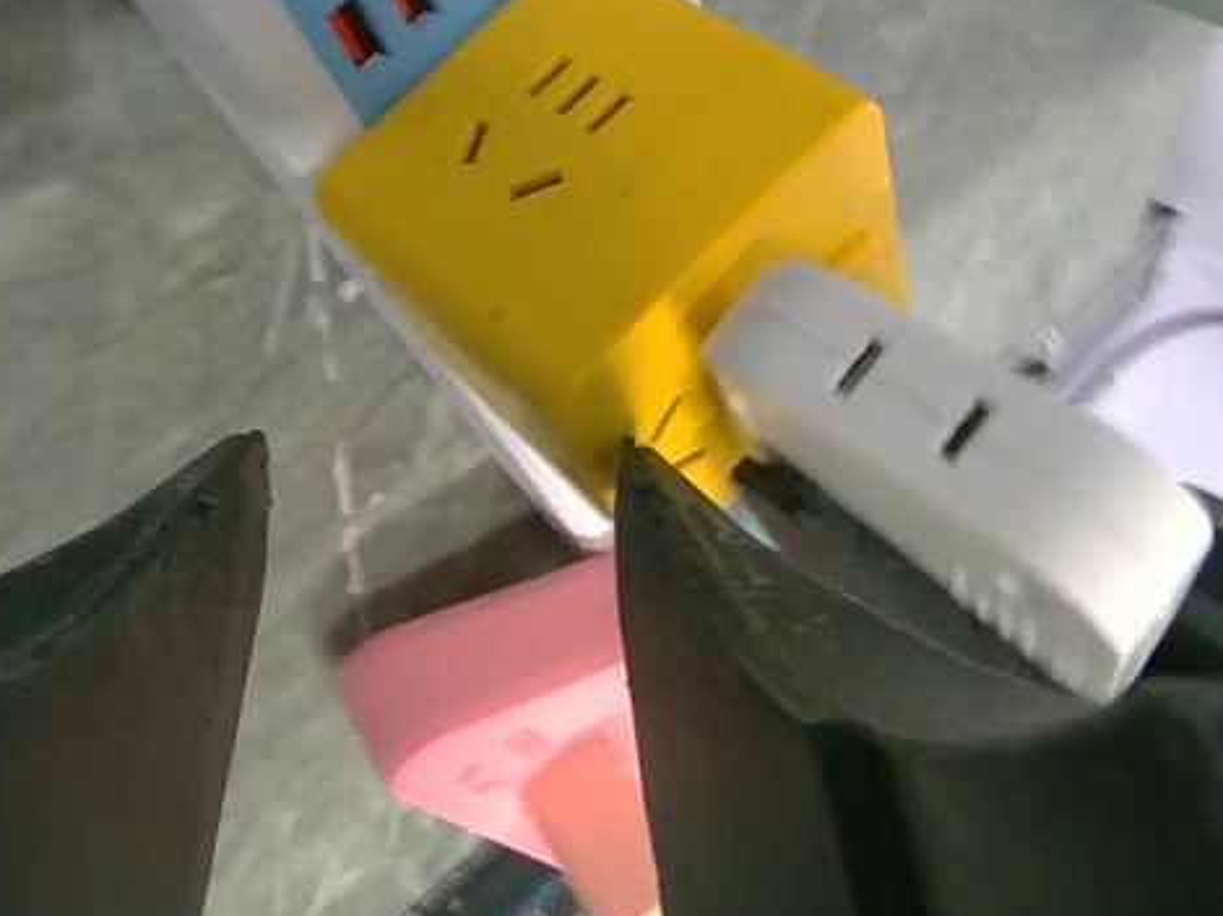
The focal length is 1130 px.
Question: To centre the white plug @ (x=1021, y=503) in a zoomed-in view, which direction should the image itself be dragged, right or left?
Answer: left

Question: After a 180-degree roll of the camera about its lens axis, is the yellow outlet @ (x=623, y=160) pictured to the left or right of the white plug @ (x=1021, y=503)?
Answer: right

